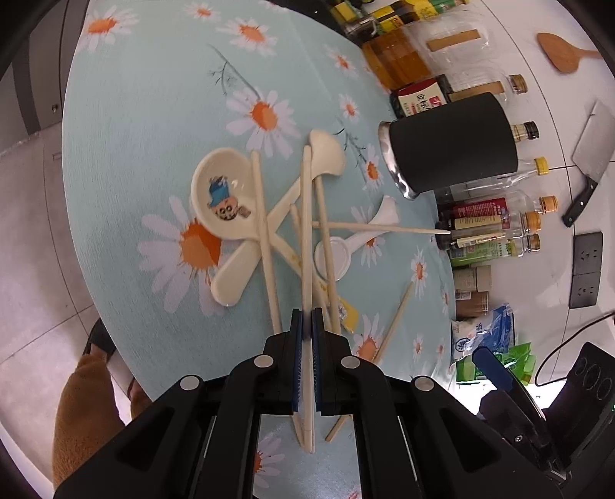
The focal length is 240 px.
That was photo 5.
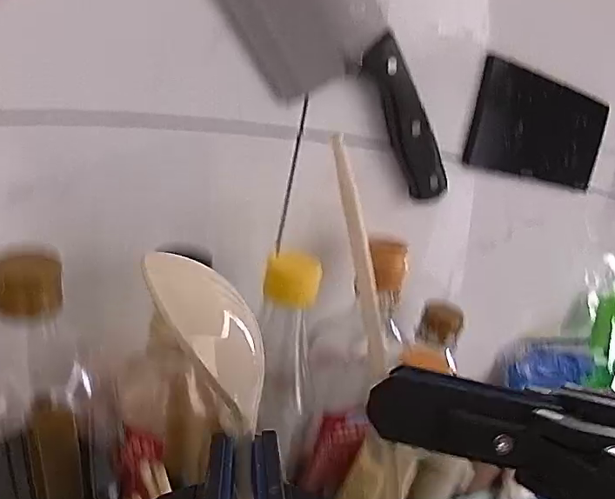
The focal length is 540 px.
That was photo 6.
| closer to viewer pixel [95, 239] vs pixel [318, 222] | pixel [95, 239] |
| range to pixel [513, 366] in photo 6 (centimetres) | 51.4 |
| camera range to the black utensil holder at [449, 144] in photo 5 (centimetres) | 21.0 |
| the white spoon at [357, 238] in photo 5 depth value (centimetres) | 18.2 |
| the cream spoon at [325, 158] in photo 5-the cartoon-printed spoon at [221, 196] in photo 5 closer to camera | cartoon-printed spoon |
